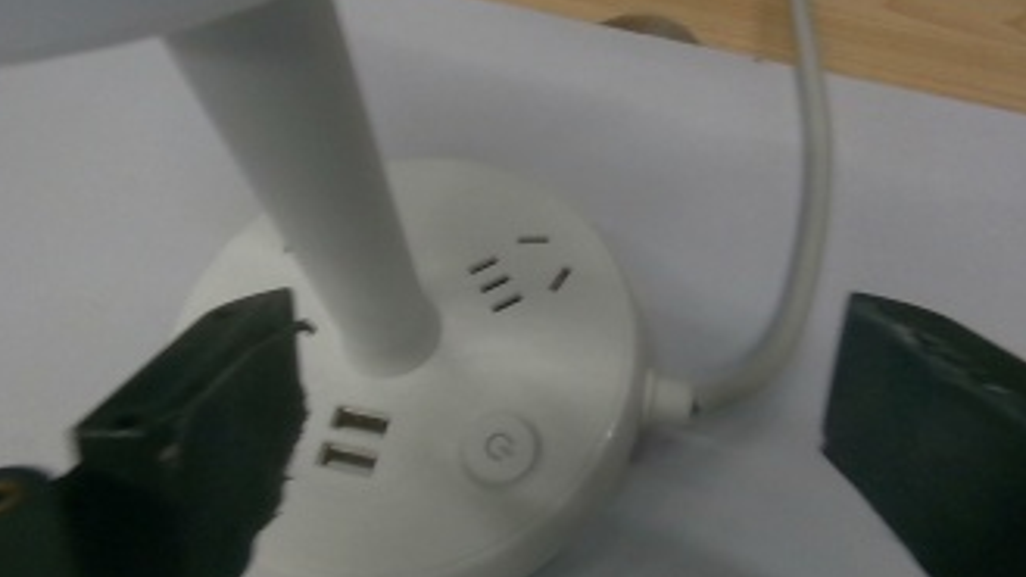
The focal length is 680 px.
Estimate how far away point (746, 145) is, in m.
0.221
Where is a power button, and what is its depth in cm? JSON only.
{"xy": [497, 447], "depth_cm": 14.3}
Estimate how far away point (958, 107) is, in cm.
21.9
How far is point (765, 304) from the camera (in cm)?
19.0
